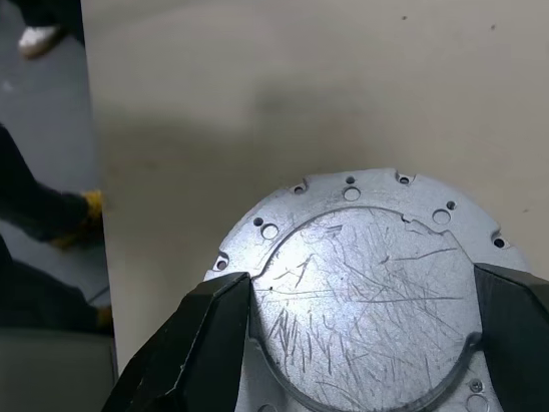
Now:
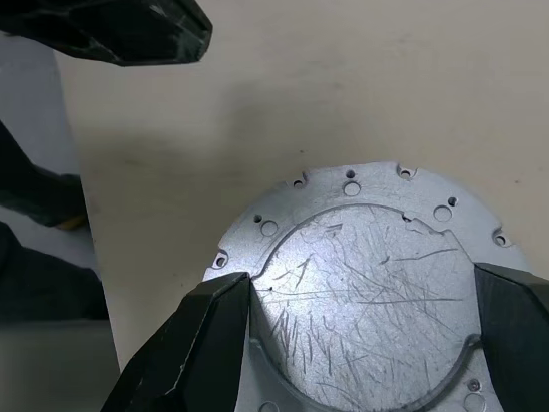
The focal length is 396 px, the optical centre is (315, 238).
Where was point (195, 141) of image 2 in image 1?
[214, 148]
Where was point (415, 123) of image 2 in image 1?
[427, 148]
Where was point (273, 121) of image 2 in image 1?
[292, 136]
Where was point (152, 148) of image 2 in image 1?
[172, 151]
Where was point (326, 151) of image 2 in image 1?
[340, 167]
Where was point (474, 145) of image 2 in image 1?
[482, 173]
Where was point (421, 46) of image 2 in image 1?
[435, 81]
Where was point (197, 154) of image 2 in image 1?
[215, 160]
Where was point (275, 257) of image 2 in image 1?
moved
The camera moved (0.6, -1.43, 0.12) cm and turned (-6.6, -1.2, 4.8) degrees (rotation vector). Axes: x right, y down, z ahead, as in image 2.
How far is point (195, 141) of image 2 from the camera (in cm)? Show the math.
Same point in image 1: (214, 148)
Lens distortion: small
Corrected for the turn = (214, 148) rotated by (6.6, 1.2, -4.8) degrees = (210, 108)
Disparity in y = 108 − 141 = -33 px
Pixels from centre = 108 − 238 = -130 px
Depth = (focal length × move down − pixels from centre × move ahead) / disparity = (396 × (-1.43) − (-130) × 0.12) / (-33) = (-566.28 − (-15.6)) / (-33) = -550.68 / (-33) = 16.7 cm
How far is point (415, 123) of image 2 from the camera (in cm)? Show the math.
Same point in image 1: (427, 148)
Lens distortion: small
Corrected for the turn = (427, 148) rotated by (6.6, 1.2, -4.8) degrees = (430, 88)
Disparity in y = 88 − 123 = -35 px
Pixels from centre = 88 − 238 = -150 px
Depth = (focal length × move down − pixels from centre × move ahead) / disparity = (396 × (-1.43) − (-150) × 0.12) / (-35) = (-566.28 − (-18)) / (-35) = -548.28 / (-35) = 15.7 cm
